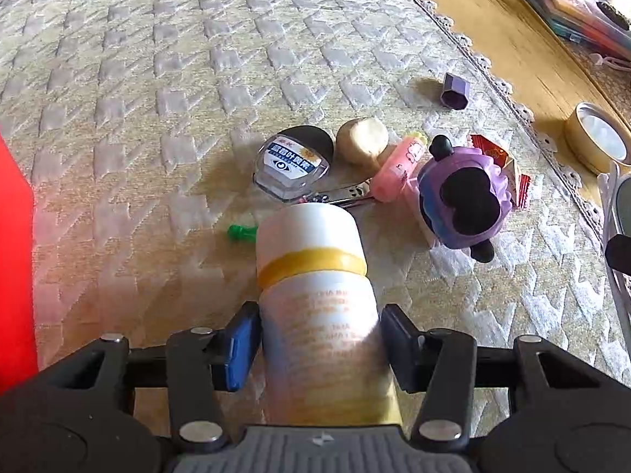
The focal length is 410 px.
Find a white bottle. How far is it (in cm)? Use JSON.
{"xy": [320, 297], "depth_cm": 13.0}
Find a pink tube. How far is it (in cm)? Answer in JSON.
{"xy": [399, 169], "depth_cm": 22.2}
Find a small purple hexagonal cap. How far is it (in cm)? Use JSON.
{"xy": [456, 90], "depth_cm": 28.5}
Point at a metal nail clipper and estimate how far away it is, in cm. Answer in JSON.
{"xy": [339, 193], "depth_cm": 22.6}
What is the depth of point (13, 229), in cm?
16.1
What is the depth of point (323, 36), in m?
0.323
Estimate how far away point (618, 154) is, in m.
0.285
